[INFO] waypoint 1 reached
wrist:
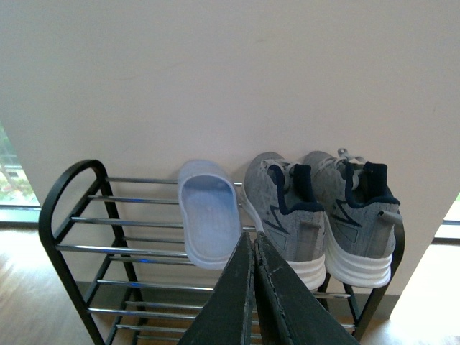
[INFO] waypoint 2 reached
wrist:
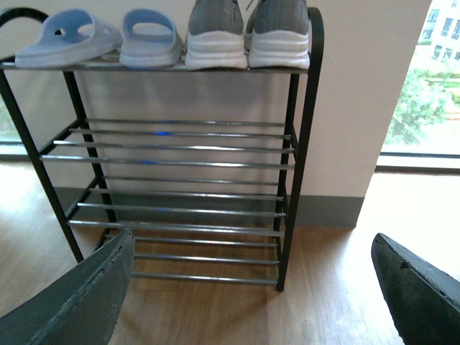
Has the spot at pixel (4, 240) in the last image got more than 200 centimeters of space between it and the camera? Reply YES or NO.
NO.
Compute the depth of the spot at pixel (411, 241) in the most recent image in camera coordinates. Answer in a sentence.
The scene depth at the spot at pixel (411, 241) in the most recent image is 85.7 centimeters.
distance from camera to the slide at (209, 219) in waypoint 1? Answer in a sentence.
The slide at (209, 219) in waypoint 1 appears at a camera distance of 44.2 centimeters.
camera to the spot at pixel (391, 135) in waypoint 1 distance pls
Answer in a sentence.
The camera sees the spot at pixel (391, 135) in waypoint 1 at a depth of 53.2 centimeters.
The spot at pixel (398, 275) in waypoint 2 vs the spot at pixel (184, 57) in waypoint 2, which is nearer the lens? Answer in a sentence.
Looking at the spot at pixel (398, 275) in waypoint 2 and the spot at pixel (184, 57) in waypoint 2, what sits nearer the lens is the spot at pixel (398, 275) in waypoint 2.
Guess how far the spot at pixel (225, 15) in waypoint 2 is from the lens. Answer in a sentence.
In camera coordinates, the spot at pixel (225, 15) in waypoint 2 has a depth of 40.9 centimeters.
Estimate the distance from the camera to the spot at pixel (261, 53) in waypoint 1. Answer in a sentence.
The camera is separated from the spot at pixel (261, 53) in waypoint 1 by 46.7 centimeters.
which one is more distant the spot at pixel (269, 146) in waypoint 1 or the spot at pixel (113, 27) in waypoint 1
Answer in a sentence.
Looking at the spot at pixel (269, 146) in waypoint 1 and the spot at pixel (113, 27) in waypoint 1, the one further back is the spot at pixel (269, 146) in waypoint 1.
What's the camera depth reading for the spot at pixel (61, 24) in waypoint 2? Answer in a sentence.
The spot at pixel (61, 24) in waypoint 2 lies at roughly 44.6 centimeters from the camera.
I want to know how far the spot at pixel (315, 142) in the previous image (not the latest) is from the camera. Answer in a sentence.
Measured from the camera, the spot at pixel (315, 142) in the previous image (not the latest) is 54.4 centimeters away.
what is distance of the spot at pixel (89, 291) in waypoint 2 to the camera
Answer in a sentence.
Measured from the camera, the spot at pixel (89, 291) in waypoint 2 is 7.2 centimeters away.
